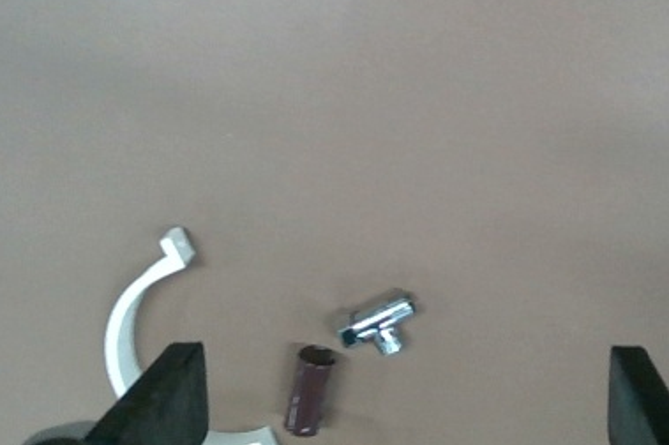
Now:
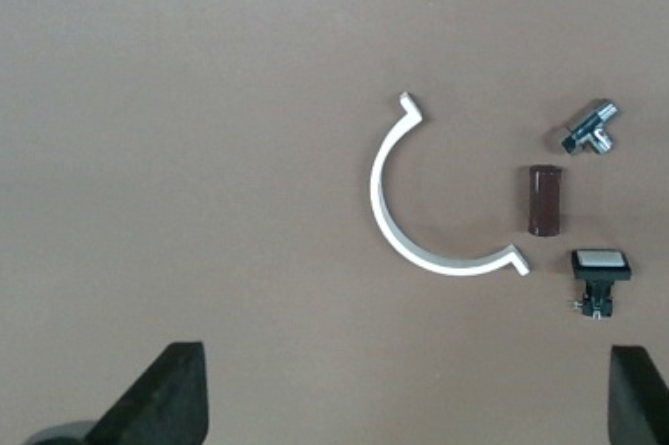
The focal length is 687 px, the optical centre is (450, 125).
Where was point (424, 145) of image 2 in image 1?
[190, 291]
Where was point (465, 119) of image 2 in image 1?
[242, 273]
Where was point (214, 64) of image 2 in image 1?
out of view
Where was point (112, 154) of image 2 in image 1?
out of view
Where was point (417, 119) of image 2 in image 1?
[188, 260]
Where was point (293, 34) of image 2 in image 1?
[66, 128]
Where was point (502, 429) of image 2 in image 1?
out of view
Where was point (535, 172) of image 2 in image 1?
[303, 358]
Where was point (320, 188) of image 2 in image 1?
[60, 308]
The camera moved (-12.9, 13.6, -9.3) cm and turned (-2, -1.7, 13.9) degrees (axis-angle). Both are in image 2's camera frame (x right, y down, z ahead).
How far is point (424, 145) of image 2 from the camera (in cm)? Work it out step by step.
Same point in image 1: (190, 291)
Lens distortion: small
With the camera's turn undone = (190, 291) rotated by (2, 1.7, -13.9) degrees = (259, 318)
Shift in y = 318 − 145 = 173 px
Pixels from centre = 318 − 125 = 193 px
Depth = (focal length × move down − pixels from centre × move ahead) / shift = (687 × 13.6 − 193 × (-9.3)) / 173 = (9343.2 − (-1794.9)) / 173 = 11138.1 / 173 = 64.4 cm
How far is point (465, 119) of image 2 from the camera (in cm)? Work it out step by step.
Same point in image 1: (242, 273)
Lens distortion: small
With the camera's turn undone = (242, 273) rotated by (2, 1.7, -13.9) degrees = (303, 290)
Shift in y = 290 − 119 = 171 px
Pixels from centre = 290 − 125 = 165 px
Depth = (focal length × move down − pixels from centre × move ahead) / shift = (687 × 13.6 − 165 × (-9.3)) / 171 = (9343.2 − (-1534.5)) / 171 = 10877.7 / 171 = 63.6 cm
